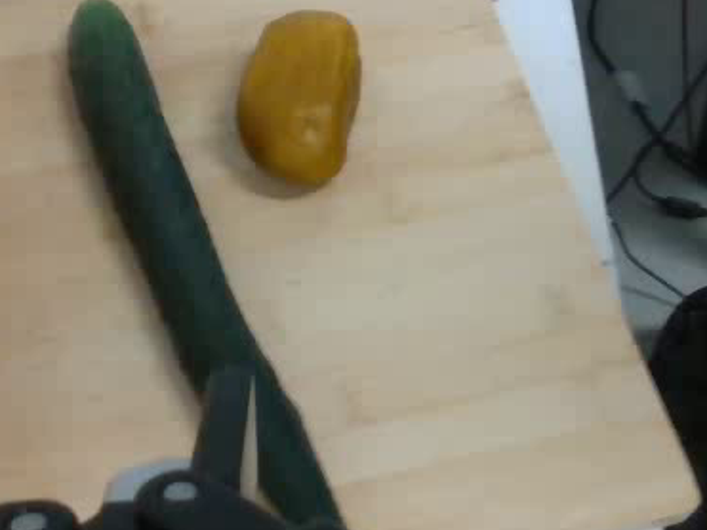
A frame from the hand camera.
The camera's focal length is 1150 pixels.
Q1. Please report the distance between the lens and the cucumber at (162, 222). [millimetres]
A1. It's 519 millimetres away.

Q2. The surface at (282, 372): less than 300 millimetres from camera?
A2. No.

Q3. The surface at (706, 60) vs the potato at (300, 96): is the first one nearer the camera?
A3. No.

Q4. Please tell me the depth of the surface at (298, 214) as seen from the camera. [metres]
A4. Around 0.564 metres.

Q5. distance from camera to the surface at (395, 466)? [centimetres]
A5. The surface at (395, 466) sits about 50.2 centimetres away.

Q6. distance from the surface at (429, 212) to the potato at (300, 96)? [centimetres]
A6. Around 8.8 centimetres, point to point.

